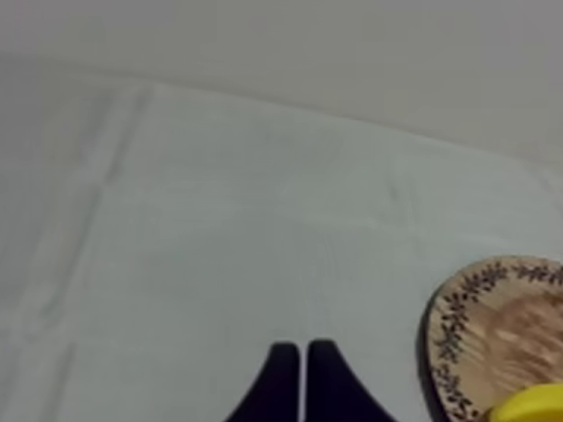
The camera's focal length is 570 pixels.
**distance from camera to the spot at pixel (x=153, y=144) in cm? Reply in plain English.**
Looks like 53.9 cm.

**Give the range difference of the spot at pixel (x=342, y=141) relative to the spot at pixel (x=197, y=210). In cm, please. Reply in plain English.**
My estimate is 16.6 cm.

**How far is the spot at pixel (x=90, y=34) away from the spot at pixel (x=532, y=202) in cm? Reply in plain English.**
About 56.6 cm.

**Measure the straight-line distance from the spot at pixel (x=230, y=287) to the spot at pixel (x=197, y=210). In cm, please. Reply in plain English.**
~9.3 cm

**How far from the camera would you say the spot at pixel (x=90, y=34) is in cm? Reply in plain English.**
62.3 cm, roughly.

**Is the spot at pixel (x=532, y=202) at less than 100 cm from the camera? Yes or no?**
yes

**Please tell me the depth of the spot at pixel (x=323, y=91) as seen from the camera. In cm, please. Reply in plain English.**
That's 68.0 cm.

